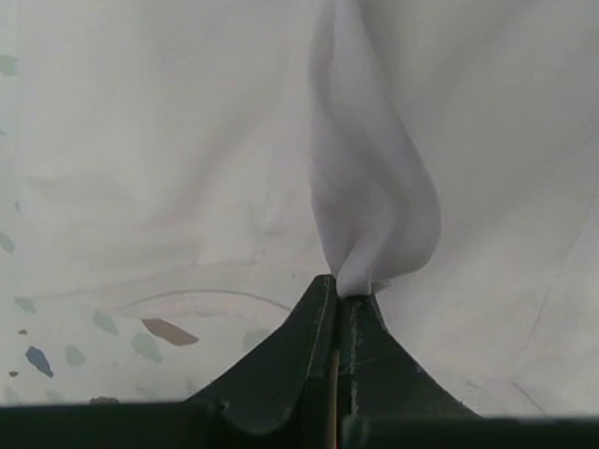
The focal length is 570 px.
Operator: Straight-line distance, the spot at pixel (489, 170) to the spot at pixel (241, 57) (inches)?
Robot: Approx. 3.4 inches
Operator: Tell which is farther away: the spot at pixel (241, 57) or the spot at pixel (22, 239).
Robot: The spot at pixel (22, 239)
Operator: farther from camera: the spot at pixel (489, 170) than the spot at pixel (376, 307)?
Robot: Yes
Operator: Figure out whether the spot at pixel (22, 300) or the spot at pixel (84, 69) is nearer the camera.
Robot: The spot at pixel (84, 69)
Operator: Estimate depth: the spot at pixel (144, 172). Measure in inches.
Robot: Approx. 8.4 inches
